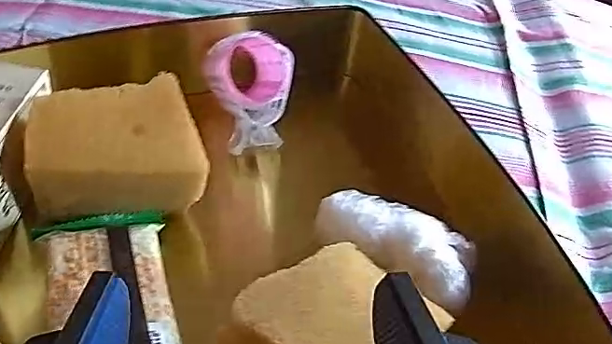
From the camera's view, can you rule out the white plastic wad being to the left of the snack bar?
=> yes
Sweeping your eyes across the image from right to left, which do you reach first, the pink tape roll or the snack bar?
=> the pink tape roll
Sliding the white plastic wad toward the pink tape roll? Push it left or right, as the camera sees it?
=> left
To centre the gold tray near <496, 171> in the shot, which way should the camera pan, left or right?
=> right
